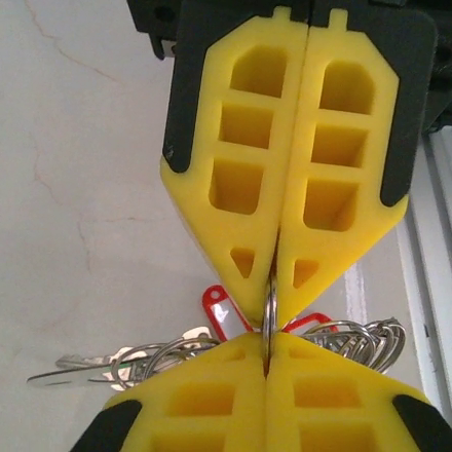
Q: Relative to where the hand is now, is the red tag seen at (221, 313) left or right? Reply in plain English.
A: I'm going with left.
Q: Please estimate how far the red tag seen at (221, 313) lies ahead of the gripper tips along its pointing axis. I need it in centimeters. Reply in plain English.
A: I'd say 13.6 centimetres.
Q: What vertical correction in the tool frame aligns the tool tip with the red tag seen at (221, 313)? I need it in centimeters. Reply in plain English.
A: It's 10.5 centimetres down in the gripper's frame.
